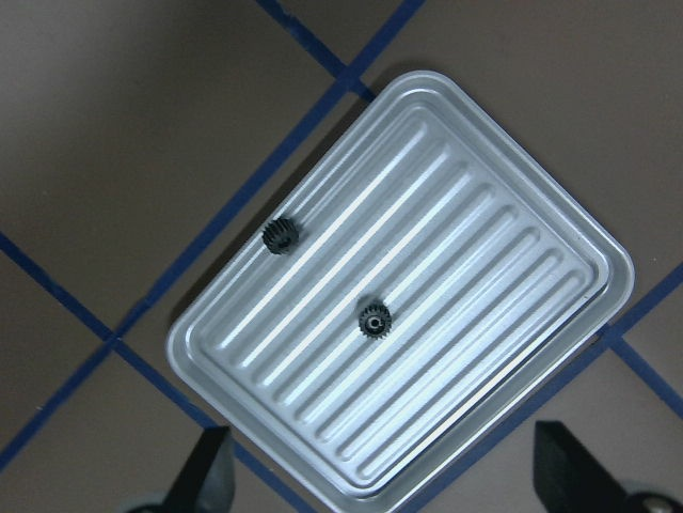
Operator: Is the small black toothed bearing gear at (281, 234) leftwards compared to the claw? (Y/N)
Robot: Y
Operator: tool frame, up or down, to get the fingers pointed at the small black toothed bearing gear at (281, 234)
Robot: Up
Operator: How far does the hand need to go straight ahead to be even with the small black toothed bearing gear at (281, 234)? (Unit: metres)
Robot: Roughly 0.150 metres
